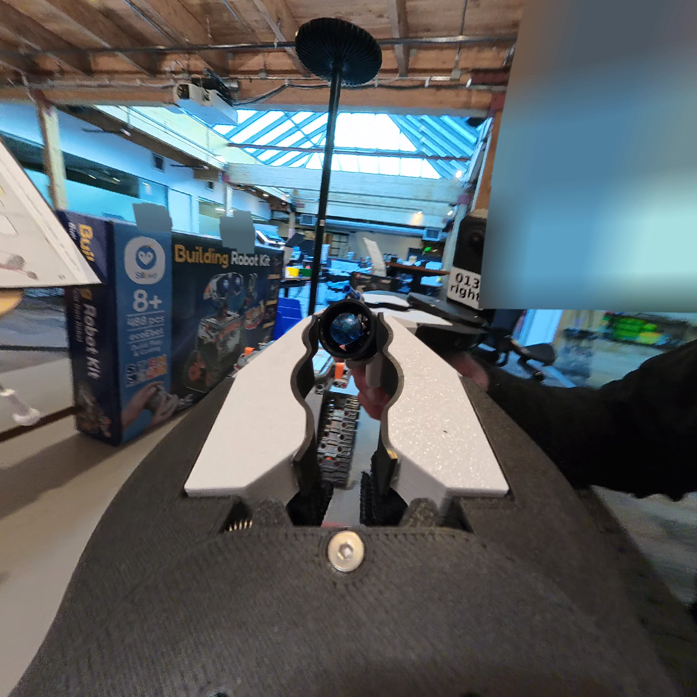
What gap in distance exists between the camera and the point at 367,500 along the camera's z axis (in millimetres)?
277

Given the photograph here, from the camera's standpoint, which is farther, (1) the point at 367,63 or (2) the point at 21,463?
(1) the point at 367,63

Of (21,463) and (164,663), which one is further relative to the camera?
(21,463)

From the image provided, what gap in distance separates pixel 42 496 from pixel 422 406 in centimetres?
33.0

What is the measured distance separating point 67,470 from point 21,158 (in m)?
7.516

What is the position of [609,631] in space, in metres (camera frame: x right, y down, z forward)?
(0.039, 0.042, 0.044)

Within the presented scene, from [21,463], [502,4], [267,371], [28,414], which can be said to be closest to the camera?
[267,371]

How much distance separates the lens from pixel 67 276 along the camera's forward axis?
0.747ft

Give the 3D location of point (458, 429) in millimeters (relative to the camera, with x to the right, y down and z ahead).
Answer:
(29, 21, 76)

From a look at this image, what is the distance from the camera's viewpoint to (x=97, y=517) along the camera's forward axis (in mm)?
228

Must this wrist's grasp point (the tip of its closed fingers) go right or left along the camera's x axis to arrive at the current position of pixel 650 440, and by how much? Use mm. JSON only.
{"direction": "right", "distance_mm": 311}

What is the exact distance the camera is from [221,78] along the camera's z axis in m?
3.874

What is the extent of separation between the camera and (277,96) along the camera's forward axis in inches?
156.96

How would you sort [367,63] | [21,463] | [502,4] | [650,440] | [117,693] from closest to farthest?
1. [117,693]
2. [21,463]
3. [650,440]
4. [367,63]
5. [502,4]

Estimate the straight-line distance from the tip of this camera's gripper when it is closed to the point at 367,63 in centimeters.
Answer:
180.3

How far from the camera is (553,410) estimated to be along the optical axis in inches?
12.84

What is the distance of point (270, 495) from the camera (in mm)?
66

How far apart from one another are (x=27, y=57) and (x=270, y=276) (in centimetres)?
706.2

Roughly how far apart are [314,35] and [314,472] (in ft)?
5.971

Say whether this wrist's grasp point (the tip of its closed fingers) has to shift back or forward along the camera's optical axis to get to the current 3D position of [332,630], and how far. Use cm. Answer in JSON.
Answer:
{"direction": "back", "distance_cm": 11.1}

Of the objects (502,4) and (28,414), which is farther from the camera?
(502,4)

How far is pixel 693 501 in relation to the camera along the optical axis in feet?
5.124

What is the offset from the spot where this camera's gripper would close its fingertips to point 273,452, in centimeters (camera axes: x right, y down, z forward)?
(-1.8, 4.0, -8.2)

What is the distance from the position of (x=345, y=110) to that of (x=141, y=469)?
195.40 inches

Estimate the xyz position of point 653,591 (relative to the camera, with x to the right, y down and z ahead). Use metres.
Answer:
(0.221, 0.176, 0.212)

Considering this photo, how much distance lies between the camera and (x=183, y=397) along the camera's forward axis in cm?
37.7

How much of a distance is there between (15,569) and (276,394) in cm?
25.2
